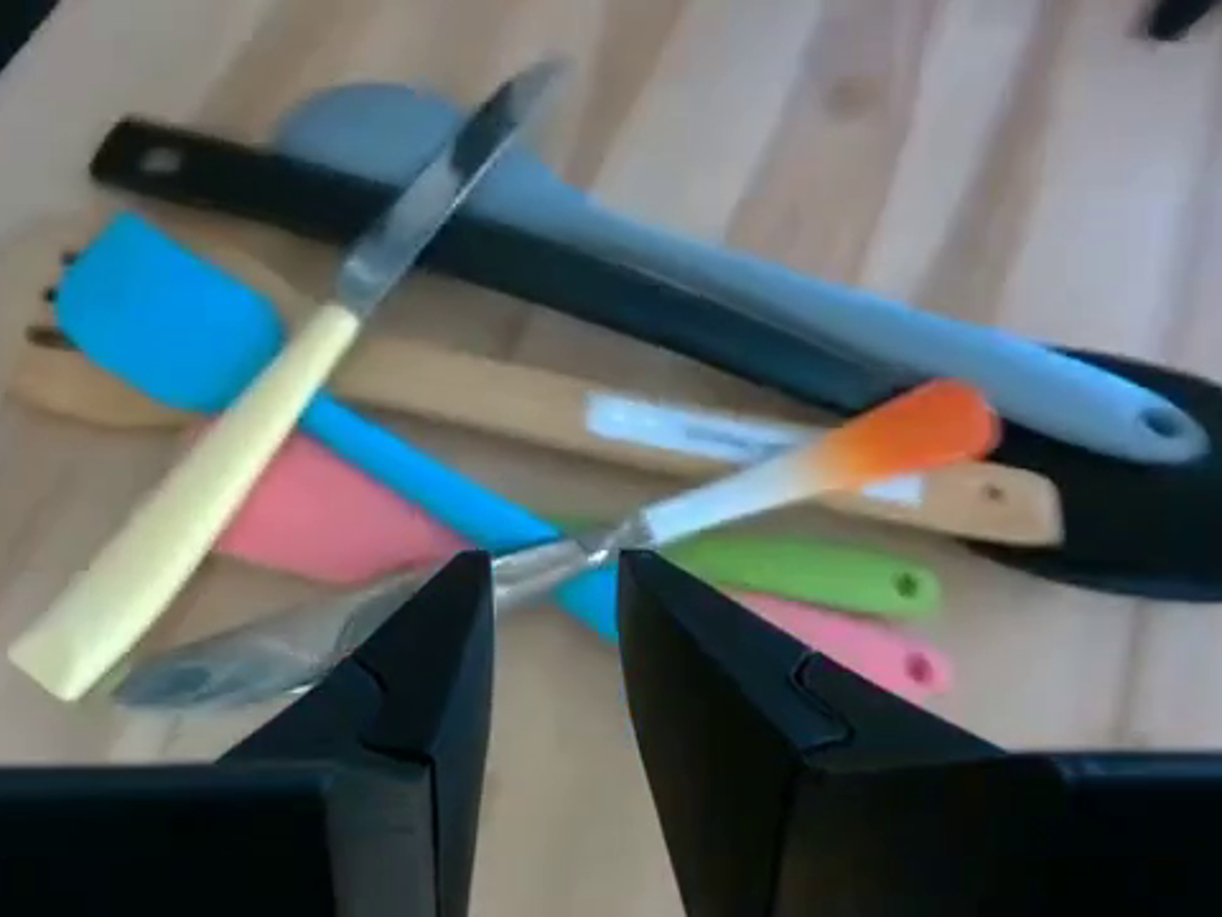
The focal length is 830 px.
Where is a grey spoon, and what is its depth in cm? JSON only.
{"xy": [777, 301], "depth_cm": 23.1}
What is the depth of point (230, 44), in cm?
27.0
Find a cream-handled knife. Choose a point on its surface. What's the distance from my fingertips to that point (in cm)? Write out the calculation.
Where the fingertips would meet: at (574, 598), depth ≈ 10.9 cm
Cream-handled knife: at (248, 452), depth ≈ 19.5 cm
Ahead = object depth - fingertip depth = 19.5 - 10.9 = 8.6 cm
Right of the fingertips ≈ -6.8 cm
Down from the fingertips ≈ -2.0 cm
Distance = √(ahead² + right² + down²) = √(8.6² + (-6.8)² + (-2.0)²) = 11.1 cm
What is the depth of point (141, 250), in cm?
21.2
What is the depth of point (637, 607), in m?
0.097
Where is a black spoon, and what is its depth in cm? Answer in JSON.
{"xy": [1185, 497], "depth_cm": 21.3}
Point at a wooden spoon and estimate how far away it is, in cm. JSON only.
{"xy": [523, 406], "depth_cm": 21.7}
